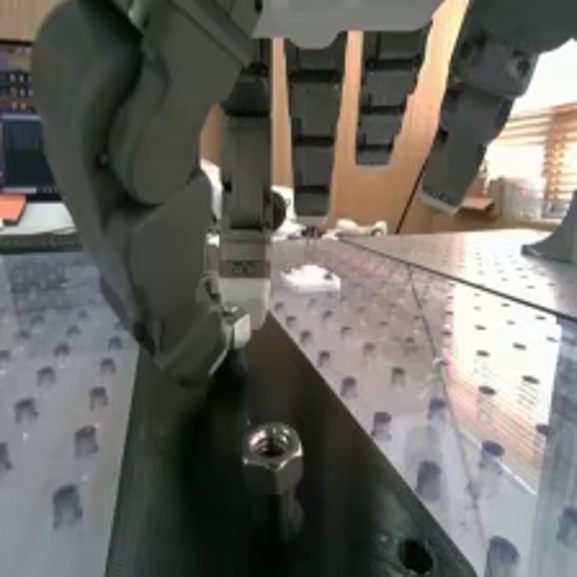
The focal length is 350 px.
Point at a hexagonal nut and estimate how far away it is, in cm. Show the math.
Position in the image: (261, 462)
Endpoints: (243, 458), (302, 458)
Apparent size = 302 - 243 = 59 px
Physical size ≈ 1.2 cm
Distance = focal length * physical size / apparent size = 350 * 1.2 / 59 = 7.1 cm
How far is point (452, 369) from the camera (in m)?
0.161
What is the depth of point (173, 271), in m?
0.082
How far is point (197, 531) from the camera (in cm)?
7.6
